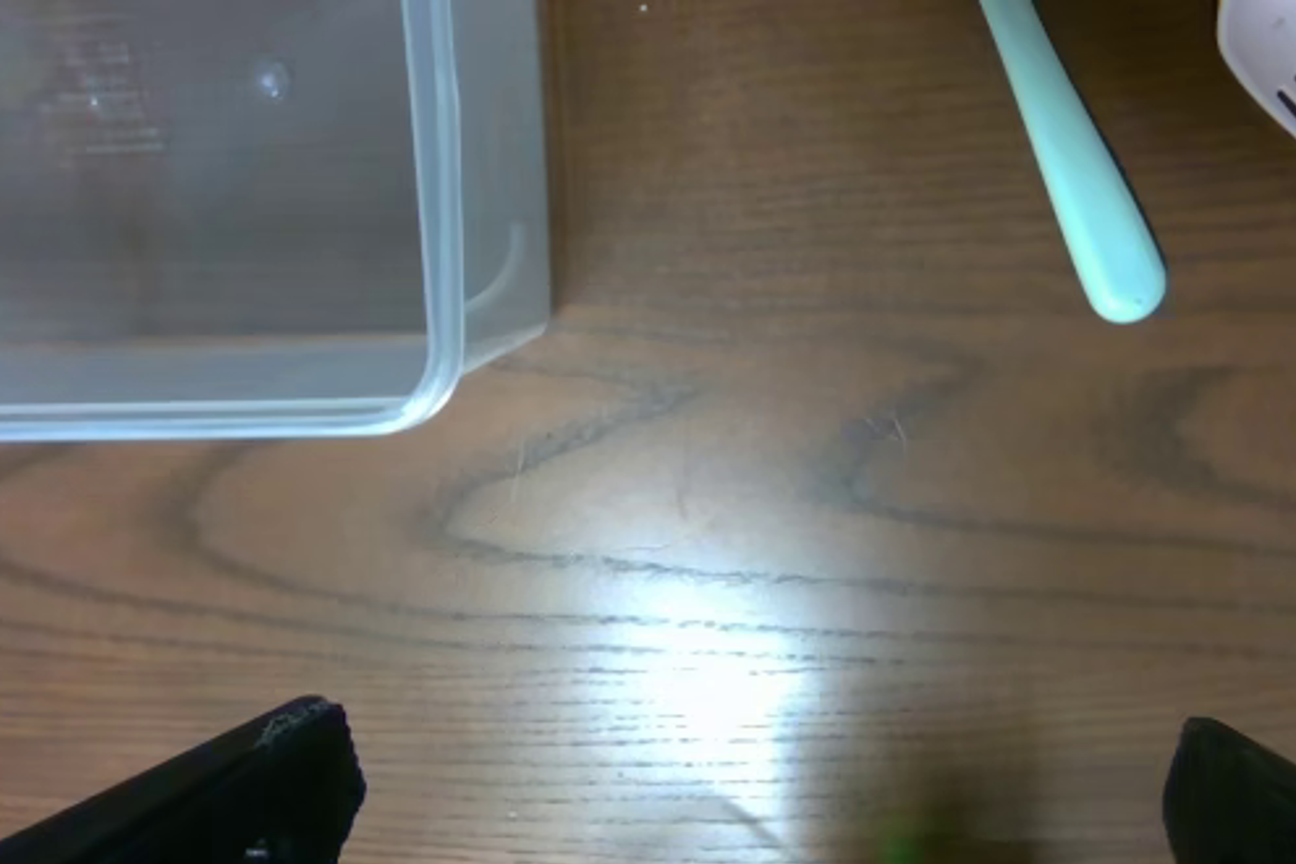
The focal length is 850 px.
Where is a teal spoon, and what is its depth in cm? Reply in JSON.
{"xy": [1103, 223], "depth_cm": 23.8}
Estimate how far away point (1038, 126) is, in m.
0.237
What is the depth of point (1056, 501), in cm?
26.4
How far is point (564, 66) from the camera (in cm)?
25.0
